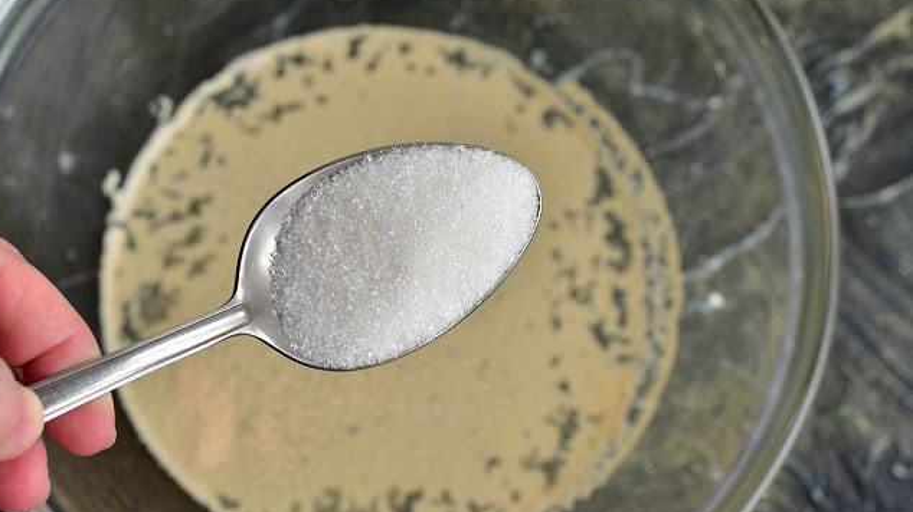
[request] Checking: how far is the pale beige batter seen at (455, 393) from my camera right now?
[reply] 30.7 cm.
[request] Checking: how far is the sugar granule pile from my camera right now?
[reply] 26.6 cm.
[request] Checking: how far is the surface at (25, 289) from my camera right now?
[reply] 25.2 cm.
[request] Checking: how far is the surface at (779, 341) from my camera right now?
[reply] 30.8 cm.
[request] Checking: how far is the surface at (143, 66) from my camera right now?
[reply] 31.5 cm.
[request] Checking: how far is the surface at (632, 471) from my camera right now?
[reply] 31.2 cm.
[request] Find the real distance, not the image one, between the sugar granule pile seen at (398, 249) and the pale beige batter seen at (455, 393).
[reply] 5.2 cm.
